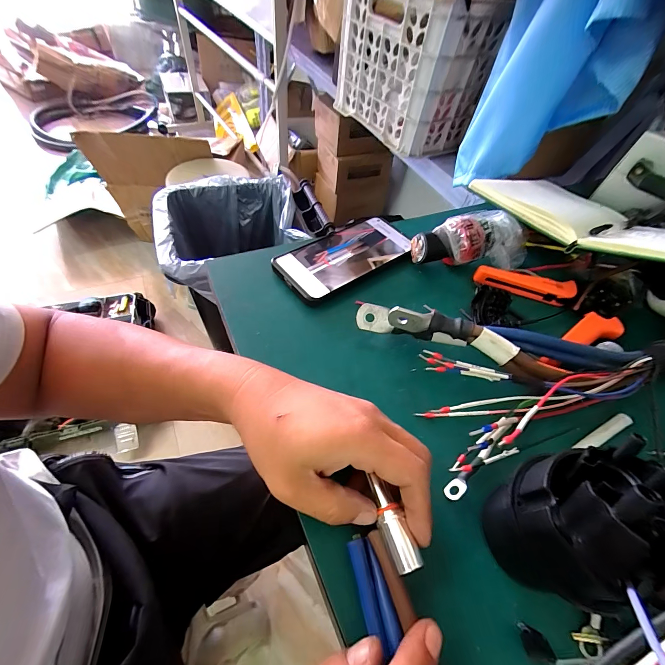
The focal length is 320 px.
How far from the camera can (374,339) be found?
1.013ft

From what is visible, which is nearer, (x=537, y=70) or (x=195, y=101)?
(x=537, y=70)

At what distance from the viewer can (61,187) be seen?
1.611 metres

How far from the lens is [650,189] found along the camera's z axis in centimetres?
42.6

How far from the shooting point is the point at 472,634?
0.189 meters

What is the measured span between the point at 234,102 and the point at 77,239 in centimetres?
134.0

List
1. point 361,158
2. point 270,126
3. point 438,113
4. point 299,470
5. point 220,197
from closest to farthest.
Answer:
point 299,470
point 438,113
point 220,197
point 361,158
point 270,126

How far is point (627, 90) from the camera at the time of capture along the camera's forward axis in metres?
0.392

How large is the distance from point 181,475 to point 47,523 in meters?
0.160

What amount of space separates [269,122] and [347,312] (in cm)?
162.1

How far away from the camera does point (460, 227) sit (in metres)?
0.354

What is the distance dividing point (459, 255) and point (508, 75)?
0.304m

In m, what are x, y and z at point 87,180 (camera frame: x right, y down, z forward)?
(-1.241, -0.767, 1.627)

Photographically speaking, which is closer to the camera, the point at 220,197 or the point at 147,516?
the point at 147,516

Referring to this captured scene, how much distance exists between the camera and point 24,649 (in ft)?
0.738

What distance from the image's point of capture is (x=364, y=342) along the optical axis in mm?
307

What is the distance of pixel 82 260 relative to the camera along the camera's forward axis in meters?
1.391

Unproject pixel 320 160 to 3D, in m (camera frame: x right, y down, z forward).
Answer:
(-0.051, -0.761, 1.422)

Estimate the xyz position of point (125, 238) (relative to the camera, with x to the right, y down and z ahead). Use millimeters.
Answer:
(-937, -427, 1456)

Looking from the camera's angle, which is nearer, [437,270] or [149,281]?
[437,270]

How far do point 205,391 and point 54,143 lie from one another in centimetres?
240.5

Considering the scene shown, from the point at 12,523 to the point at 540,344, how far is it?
0.449 metres

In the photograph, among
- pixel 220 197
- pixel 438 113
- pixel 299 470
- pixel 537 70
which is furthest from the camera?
pixel 220 197
